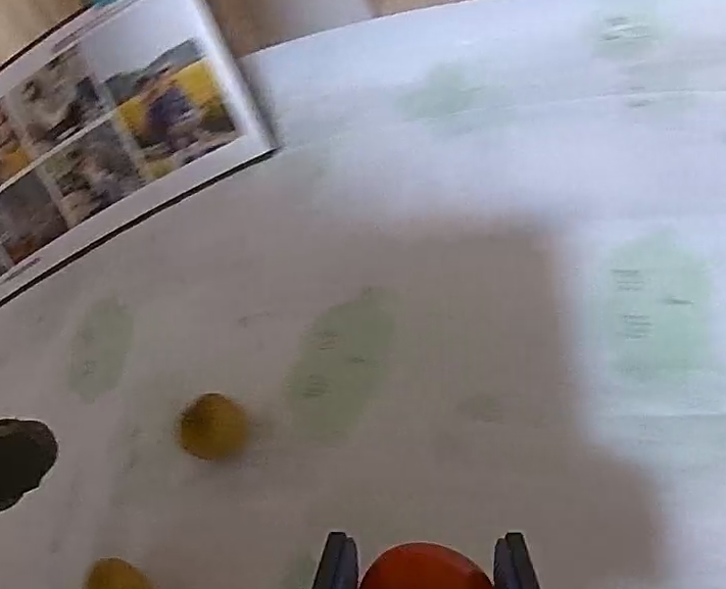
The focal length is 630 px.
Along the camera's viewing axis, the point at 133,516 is 0.240 metres out.
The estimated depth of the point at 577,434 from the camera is 0.190 metres.
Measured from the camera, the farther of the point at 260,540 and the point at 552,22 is the point at 552,22.
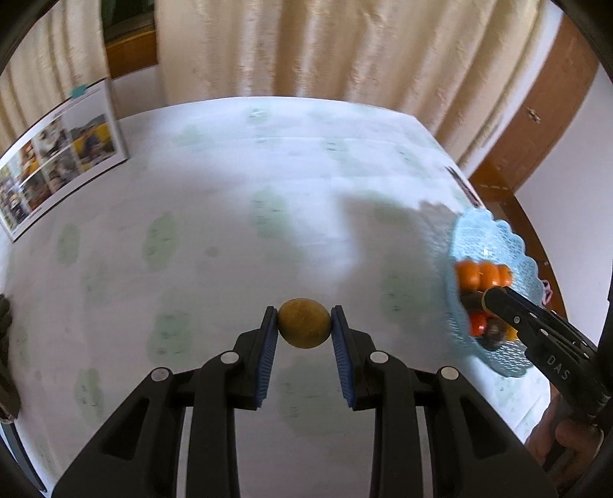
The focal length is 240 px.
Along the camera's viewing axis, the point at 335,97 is 0.578 metres out.
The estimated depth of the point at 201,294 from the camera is 0.198 metres.
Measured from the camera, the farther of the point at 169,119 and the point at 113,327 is the point at 169,119.
